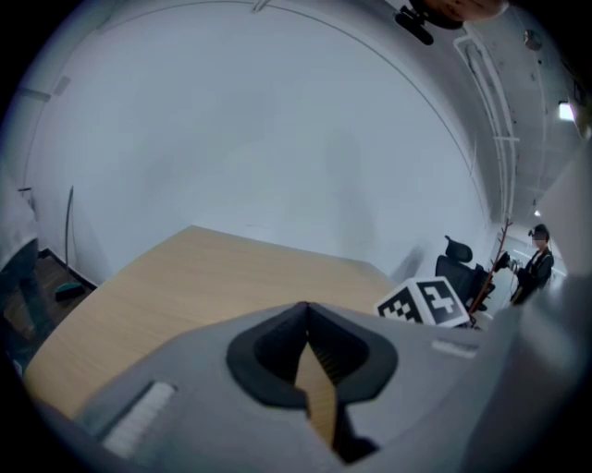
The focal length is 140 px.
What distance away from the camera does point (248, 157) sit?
496mm

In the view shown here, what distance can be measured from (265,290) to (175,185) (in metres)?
0.563

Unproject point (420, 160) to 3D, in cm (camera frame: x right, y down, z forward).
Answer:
(84.6, -53.5, 72.9)

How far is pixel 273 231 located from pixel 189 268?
0.374 metres

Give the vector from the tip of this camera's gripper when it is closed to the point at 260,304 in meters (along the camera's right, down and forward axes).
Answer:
(-0.092, 0.091, 0.160)

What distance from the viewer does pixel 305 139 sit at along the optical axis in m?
0.530

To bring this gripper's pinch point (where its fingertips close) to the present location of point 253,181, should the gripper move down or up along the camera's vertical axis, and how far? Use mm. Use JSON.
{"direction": "up", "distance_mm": 275}

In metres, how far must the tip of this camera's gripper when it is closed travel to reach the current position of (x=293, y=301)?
0.228

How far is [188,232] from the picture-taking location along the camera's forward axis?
0.435 m

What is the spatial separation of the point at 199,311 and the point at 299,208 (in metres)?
0.517

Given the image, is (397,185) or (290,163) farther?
(397,185)

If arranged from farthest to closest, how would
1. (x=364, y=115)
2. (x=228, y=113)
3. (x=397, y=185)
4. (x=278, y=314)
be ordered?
(x=397, y=185), (x=364, y=115), (x=228, y=113), (x=278, y=314)

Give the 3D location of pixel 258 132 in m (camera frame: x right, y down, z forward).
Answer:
(-0.168, -0.418, 0.475)

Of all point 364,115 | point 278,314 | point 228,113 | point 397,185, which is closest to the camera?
point 278,314

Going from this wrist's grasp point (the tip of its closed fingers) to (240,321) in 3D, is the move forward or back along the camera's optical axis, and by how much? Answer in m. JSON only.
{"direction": "back", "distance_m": 0.039}

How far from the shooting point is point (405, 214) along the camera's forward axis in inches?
31.76

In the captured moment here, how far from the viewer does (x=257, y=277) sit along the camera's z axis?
354 mm

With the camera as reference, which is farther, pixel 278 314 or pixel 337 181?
pixel 337 181

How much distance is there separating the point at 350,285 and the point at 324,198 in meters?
0.395

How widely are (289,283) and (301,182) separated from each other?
1.375 ft

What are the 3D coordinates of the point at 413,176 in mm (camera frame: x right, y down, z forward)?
(766, -400, 747)

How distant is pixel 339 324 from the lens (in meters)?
0.070

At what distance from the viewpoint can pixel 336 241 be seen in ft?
2.326

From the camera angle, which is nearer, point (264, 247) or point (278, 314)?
point (278, 314)

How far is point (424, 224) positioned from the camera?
0.902m

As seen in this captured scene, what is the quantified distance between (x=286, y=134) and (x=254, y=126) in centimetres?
13.3

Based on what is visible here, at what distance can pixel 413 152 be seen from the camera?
69.8 cm
